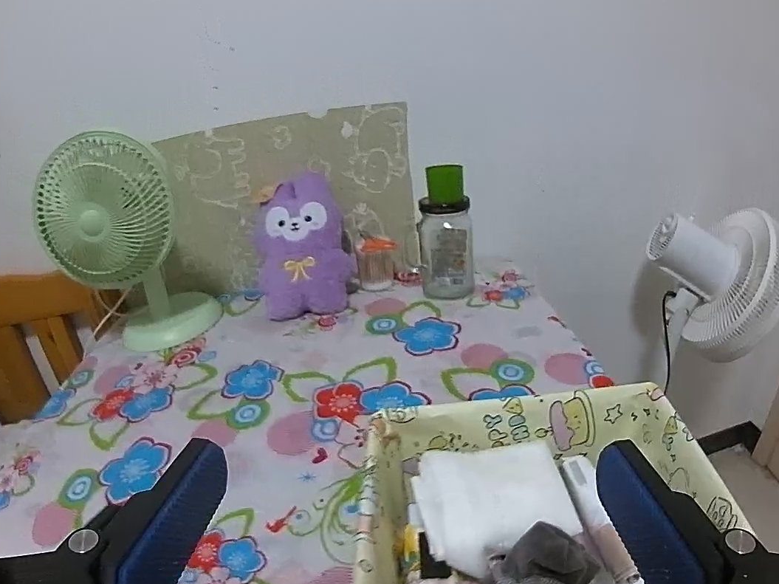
Q1. Sweeping across the image from its right edge, which of the purple plush toy or the white fan would the gripper draw level with first?
A1. The white fan.

Q2. Which side of the white fan is the midpoint between the white fan and the purple plush toy, right or left?
A2. Left.

